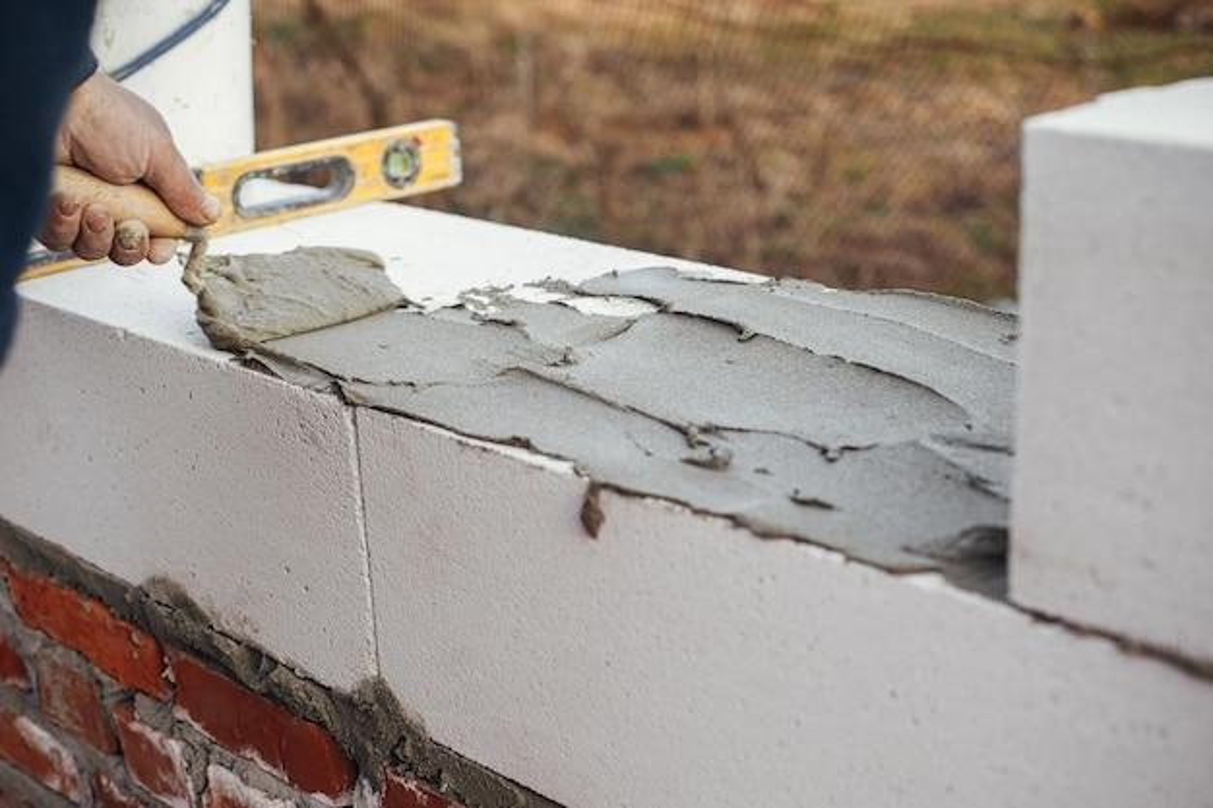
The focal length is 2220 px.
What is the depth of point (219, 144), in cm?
203.9
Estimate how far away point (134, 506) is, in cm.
175.4
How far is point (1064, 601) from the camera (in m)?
1.25
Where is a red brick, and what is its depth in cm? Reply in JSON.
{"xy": [262, 729], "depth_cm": 173.0}
